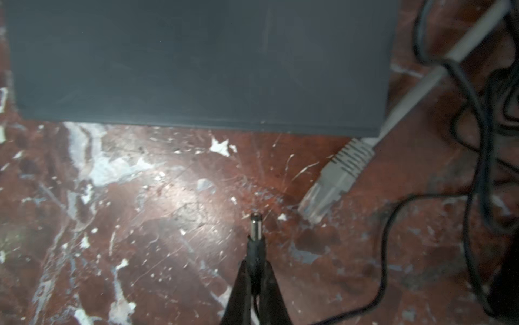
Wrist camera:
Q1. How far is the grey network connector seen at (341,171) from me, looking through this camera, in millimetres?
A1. Looks like 87 millimetres.

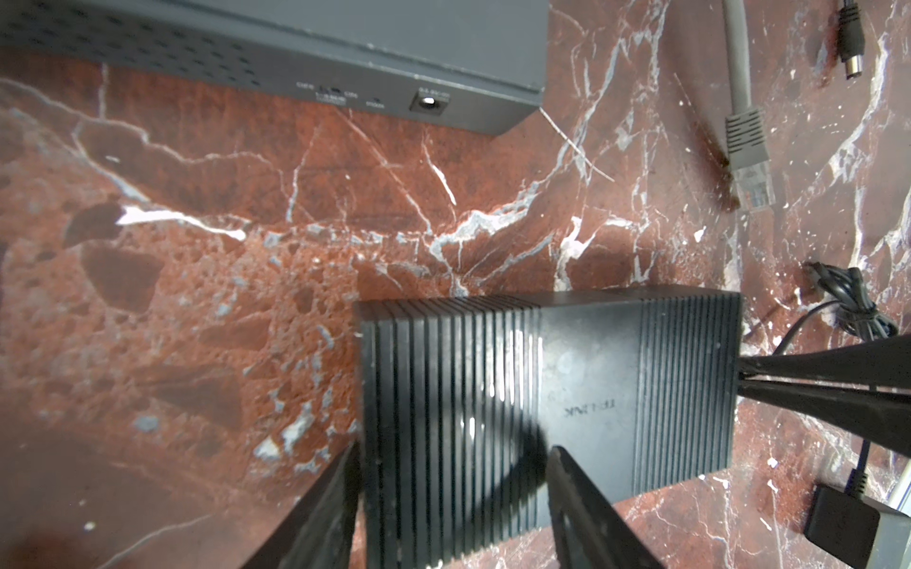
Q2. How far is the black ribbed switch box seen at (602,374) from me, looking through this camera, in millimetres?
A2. Looks like 101 millimetres.

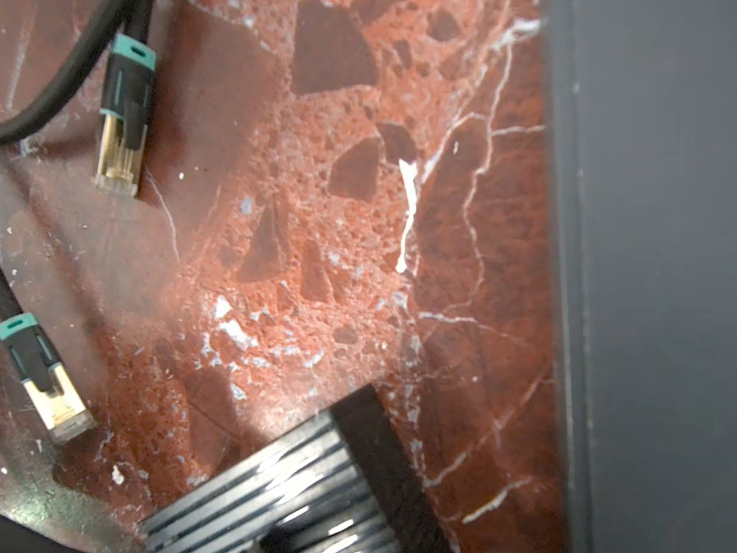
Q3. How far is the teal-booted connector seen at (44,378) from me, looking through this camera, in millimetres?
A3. Looks like 133 millimetres.

